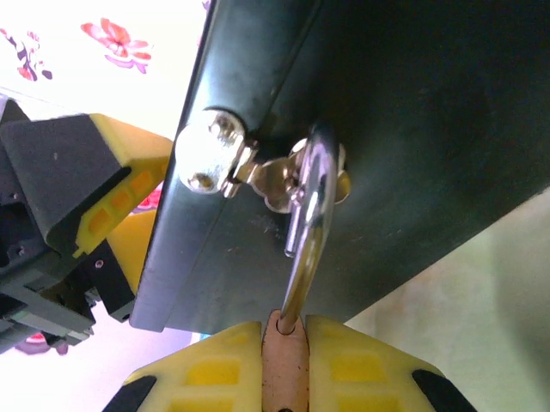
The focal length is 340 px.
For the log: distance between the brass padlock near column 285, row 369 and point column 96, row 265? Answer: Around 16.5 centimeters, point to point.
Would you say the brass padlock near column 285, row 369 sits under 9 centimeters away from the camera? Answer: Yes.
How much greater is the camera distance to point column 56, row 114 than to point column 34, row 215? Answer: by 55.4 centimeters
